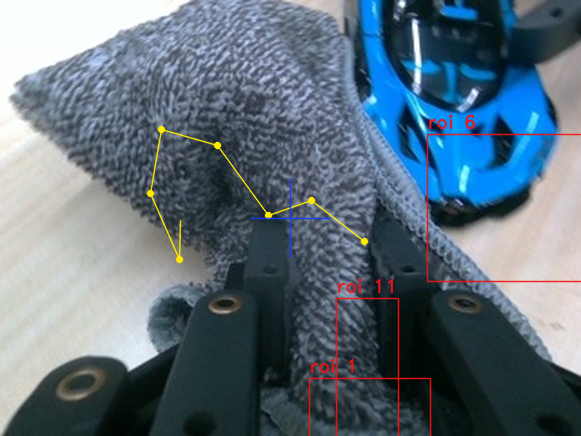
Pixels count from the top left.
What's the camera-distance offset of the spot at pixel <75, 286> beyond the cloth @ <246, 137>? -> 33 mm.
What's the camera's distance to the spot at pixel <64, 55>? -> 159 mm.
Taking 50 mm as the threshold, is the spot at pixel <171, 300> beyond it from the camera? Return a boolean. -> True
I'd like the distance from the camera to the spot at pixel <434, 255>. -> 87 mm.
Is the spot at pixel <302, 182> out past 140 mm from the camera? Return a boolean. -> False
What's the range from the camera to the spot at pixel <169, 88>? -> 87 mm.
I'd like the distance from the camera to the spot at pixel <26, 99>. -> 94 mm.
